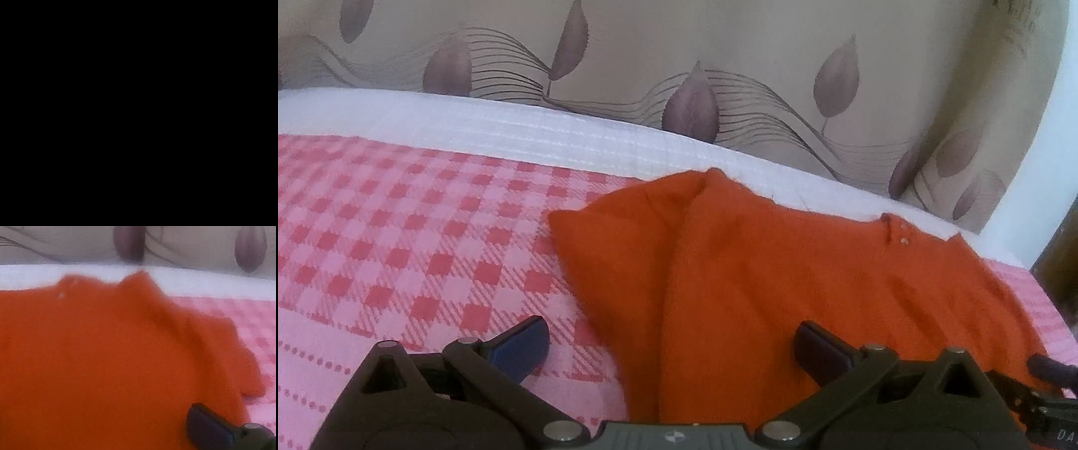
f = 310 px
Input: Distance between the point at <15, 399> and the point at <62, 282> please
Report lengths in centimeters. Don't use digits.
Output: Sixteen centimetres
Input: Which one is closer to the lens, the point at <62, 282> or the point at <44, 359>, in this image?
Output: The point at <44, 359>
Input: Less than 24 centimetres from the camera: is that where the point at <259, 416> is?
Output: Yes
